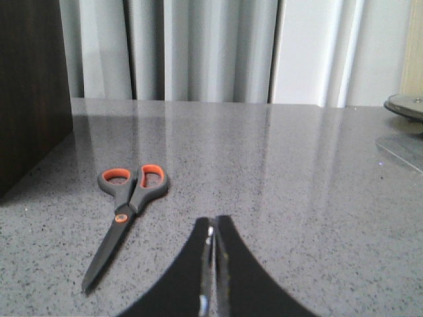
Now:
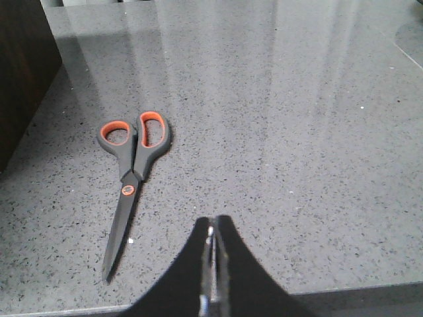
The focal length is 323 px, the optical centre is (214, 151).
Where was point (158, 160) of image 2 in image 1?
[153, 201]
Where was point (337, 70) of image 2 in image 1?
[324, 154]
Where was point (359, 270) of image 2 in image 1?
[356, 302]
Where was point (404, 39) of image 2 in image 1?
[382, 139]
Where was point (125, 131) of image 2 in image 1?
[125, 178]
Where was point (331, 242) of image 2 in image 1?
[325, 277]
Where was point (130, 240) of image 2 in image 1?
[116, 261]
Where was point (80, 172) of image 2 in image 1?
[75, 205]
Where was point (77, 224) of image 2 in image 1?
[64, 244]
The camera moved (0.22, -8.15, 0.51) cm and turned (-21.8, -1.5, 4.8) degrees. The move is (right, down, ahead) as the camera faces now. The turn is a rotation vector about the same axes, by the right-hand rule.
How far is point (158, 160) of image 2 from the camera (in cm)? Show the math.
Same point in image 1: (153, 201)
Lens distortion: small
With the camera's turn undone = (153, 201) rotated by (21.8, 1.5, -4.8) degrees = (160, 81)
Shift in y = 81 - 160 = -79 px
Pixels from centre = 81 - 151 = -70 px
Depth = (focal length * move down - pixels from centre * move ahead) / shift = (323 * (-8.15) - (-70) * 0.51) / (-79) = (-2632.45 - (-35.7)) / (-79) = -2596.75 / (-79) = 32.9 cm
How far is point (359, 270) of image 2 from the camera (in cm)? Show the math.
Same point in image 1: (356, 302)
Lens distortion: small
With the camera's turn undone = (356, 302) rotated by (21.8, 1.5, -4.8) degrees = (360, 159)
Shift in y = 159 - 270 = -111 px
Pixels from centre = 159 - 151 = 8 px
Depth = (focal length * move down - pixels from centre * move ahead) / shift = (323 * (-8.15) - 8 * 0.51) / (-111) = (-2632.45 - 4.08) / (-111) = -2636.53 / (-111) = 23.8 cm
